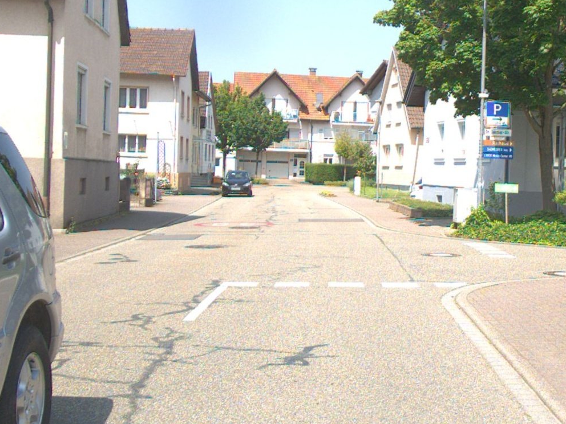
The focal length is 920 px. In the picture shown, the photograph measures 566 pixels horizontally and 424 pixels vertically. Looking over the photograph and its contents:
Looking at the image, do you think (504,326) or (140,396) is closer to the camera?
(140,396)

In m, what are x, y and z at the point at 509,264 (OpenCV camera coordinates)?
(3.90, 0.86, 15.61)

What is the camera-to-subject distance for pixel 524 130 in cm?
2993

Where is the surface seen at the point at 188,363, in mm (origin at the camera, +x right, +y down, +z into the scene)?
(-743, 1136, 7430)

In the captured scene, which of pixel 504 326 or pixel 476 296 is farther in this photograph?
pixel 476 296

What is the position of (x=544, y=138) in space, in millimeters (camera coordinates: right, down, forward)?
(7199, -1934, 24829)

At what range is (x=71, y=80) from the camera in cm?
2245

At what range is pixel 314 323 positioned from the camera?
30.5 feet

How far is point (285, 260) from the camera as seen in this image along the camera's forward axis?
16.0m

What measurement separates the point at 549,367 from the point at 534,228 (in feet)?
49.2

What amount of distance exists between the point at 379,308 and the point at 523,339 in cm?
235

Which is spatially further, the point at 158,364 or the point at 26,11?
the point at 26,11

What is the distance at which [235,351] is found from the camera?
8.00 meters

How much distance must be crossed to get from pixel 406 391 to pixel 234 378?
50.5 inches

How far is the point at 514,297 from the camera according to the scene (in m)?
11.2

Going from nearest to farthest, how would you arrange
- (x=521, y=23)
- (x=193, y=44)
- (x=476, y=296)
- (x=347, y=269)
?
(x=476, y=296) → (x=347, y=269) → (x=521, y=23) → (x=193, y=44)

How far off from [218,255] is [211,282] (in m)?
4.09

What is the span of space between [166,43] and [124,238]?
33706 millimetres

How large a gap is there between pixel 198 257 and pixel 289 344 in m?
8.72

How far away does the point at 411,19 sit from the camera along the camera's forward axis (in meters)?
24.0

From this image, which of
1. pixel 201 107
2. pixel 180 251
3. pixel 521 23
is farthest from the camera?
pixel 201 107

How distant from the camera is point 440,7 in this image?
79.3 feet

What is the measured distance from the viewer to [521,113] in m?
26.4
